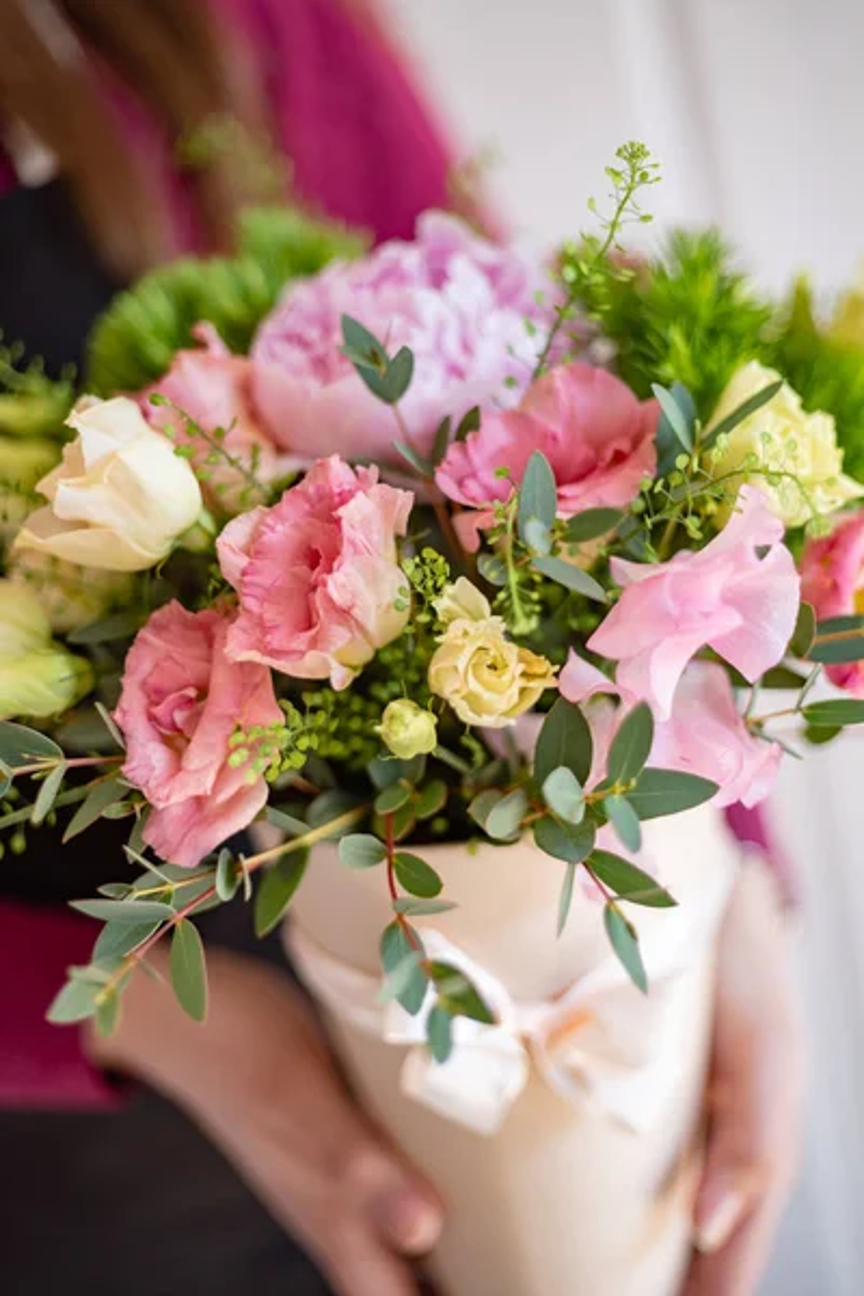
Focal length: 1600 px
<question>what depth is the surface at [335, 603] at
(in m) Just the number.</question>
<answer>0.500</answer>
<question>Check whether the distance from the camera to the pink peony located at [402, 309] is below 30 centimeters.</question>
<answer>No</answer>
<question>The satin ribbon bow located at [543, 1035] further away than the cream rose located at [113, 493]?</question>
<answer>Yes</answer>
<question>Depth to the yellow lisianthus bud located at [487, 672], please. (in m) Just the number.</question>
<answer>0.501</answer>
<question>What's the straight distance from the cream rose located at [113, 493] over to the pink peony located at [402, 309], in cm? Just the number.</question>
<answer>13.6</answer>
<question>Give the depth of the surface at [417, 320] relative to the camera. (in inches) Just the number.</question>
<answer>23.1</answer>
